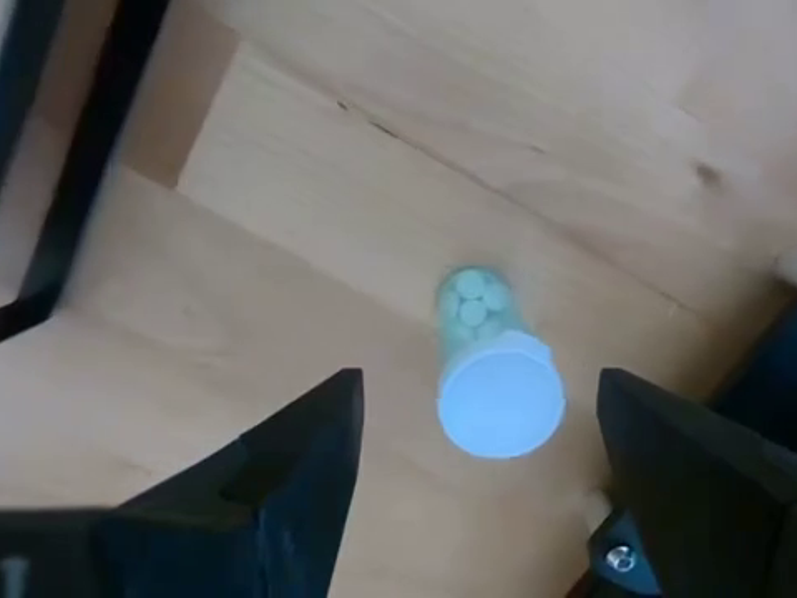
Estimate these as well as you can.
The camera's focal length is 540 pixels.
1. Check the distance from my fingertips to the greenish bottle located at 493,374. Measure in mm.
3
